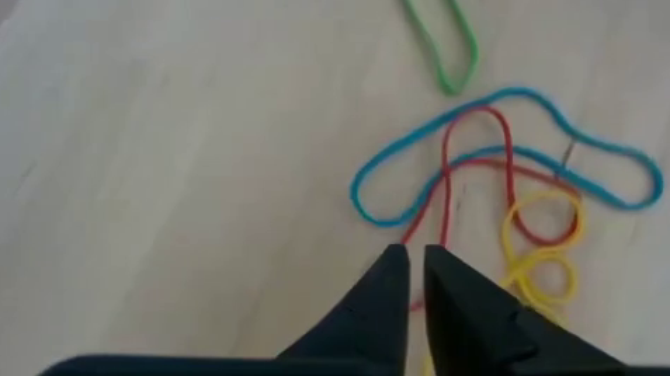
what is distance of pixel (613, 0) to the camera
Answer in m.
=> I'd estimate 0.211 m.
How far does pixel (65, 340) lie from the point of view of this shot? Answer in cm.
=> Roughly 17.6 cm.
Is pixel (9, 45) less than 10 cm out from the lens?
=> no
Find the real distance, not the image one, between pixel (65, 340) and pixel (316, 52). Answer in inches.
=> ~5.9 in
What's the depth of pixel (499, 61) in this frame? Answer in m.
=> 0.203 m or so.
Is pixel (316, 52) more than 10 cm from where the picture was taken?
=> yes
